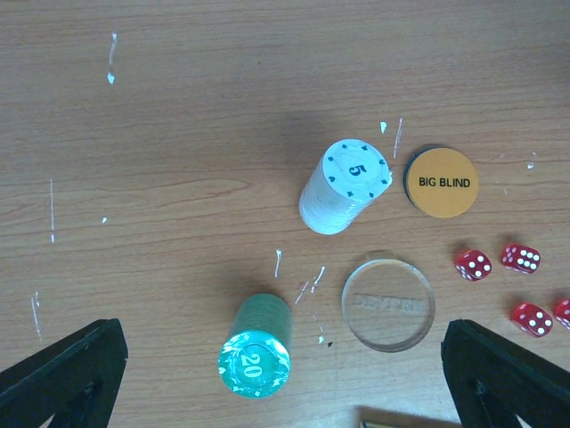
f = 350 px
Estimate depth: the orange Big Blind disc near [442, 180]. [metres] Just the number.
0.237
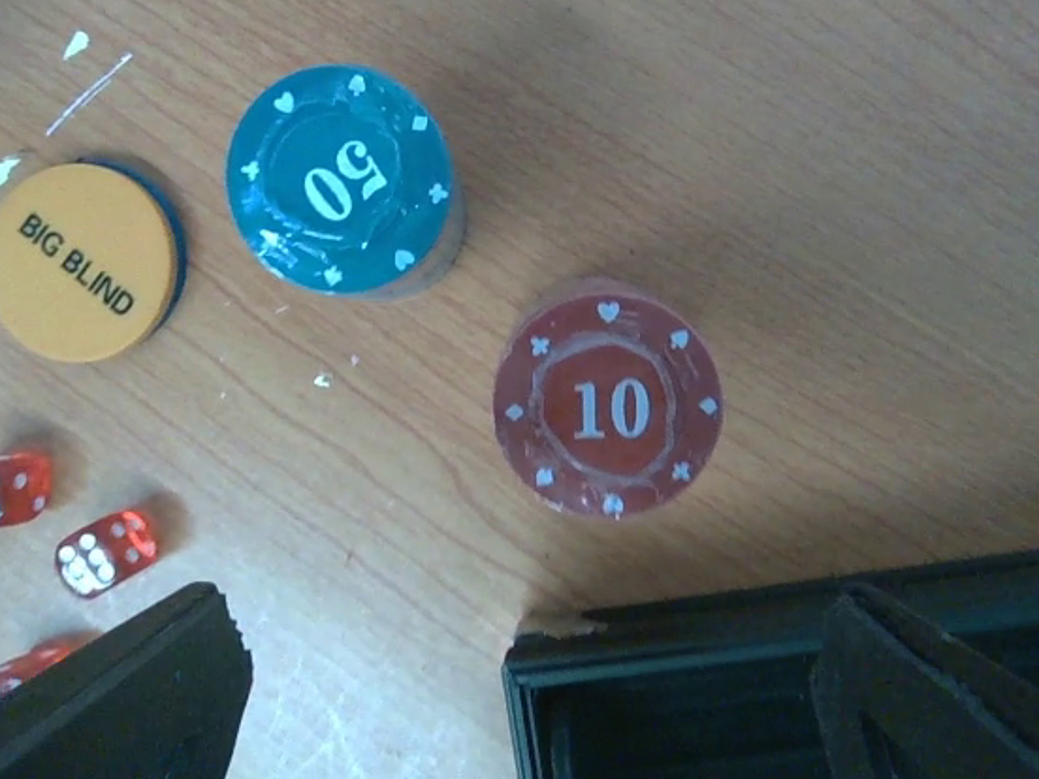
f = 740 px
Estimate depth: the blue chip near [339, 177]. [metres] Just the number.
0.124
